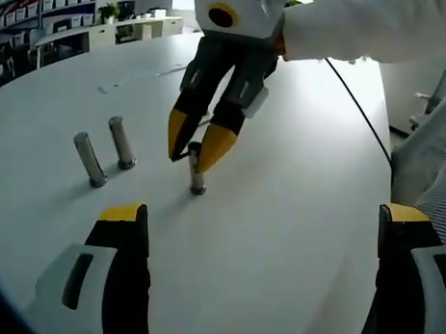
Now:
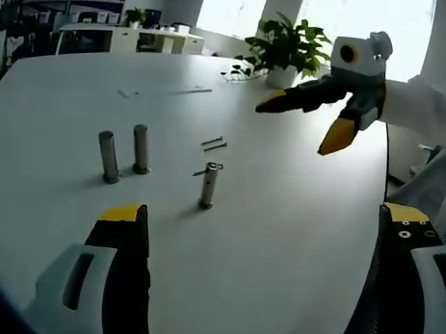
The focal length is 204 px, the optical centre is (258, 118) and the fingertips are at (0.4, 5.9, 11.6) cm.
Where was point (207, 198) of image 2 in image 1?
[199, 182]
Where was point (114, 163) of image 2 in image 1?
[96, 164]
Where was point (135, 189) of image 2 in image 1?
[123, 186]
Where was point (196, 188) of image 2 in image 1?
[186, 173]
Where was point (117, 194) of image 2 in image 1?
[105, 197]
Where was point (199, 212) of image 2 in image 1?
[193, 198]
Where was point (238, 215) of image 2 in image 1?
[235, 194]
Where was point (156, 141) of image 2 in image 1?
[139, 131]
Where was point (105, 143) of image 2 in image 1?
[82, 146]
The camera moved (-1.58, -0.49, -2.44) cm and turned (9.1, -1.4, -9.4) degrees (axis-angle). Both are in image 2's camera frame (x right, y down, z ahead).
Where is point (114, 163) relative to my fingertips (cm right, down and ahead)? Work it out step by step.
Same point in image 1: (96, 164)
Lens distortion: too large to triangulate
Depth: about 19.6 cm
Right of the camera: about -17.3 cm
Down from the camera: about 5.4 cm
Offset = (right, down, depth) - fingertips = (-17.3, 5.4, 19.6) - (0.4, 5.9, 11.6) = (-17.7, -0.5, 8.0) cm
Would closing now pinch that exact spot? no
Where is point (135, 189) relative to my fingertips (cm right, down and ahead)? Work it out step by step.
Same point in image 1: (123, 186)
Lens distortion: too large to triangulate
Depth: about 20.6 cm
Right of the camera: about -15.2 cm
Down from the camera: about 8.7 cm
Offset = (right, down, depth) - fingertips = (-15.2, 8.7, 20.6) - (0.4, 5.9, 11.6) = (-15.6, 2.8, 9.0) cm
Would closing now pinch that exact spot? no
